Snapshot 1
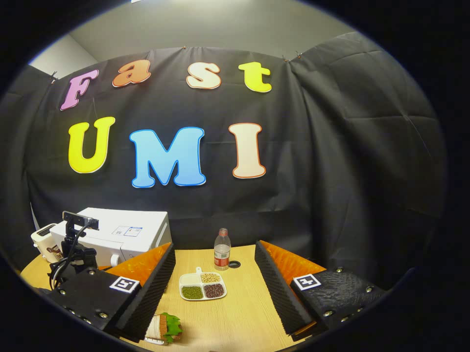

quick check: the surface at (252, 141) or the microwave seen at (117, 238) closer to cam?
It looks like the microwave seen at (117, 238) is nearer.

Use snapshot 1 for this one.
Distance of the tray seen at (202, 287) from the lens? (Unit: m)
The depth is 0.403 meters.

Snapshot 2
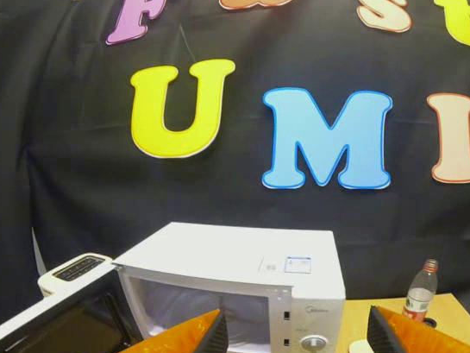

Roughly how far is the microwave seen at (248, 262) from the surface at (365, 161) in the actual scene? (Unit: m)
Just about 0.438 meters.

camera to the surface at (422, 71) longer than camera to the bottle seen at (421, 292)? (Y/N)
Y

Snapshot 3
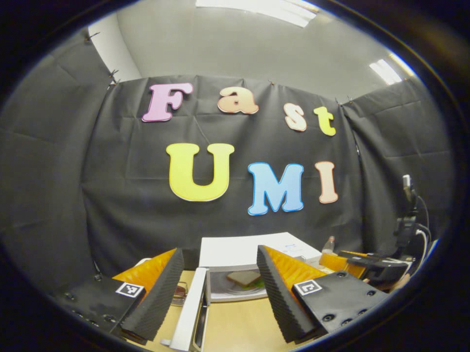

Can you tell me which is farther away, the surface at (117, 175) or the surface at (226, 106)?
The surface at (226, 106) is farther.

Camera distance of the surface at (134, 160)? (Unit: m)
Around 0.687 meters.

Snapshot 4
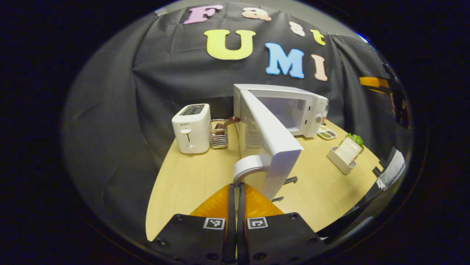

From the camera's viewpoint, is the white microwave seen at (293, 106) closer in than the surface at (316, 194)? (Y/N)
N

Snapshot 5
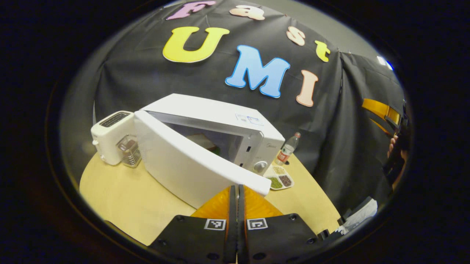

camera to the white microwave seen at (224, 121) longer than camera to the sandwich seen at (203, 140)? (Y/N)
N

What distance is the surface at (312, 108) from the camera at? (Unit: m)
Depth: 0.745 meters.

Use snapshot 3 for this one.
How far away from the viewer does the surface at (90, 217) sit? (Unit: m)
0.550 meters.

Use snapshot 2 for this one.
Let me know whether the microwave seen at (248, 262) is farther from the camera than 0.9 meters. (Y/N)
N

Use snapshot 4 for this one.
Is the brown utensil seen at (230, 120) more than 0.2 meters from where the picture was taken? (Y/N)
Y

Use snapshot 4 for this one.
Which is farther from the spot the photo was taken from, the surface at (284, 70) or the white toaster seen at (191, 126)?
The surface at (284, 70), it's more distant.

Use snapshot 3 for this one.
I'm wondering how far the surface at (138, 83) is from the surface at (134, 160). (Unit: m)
I get 0.662 meters.

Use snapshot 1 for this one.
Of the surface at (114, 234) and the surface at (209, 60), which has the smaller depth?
The surface at (114, 234) sits closer.

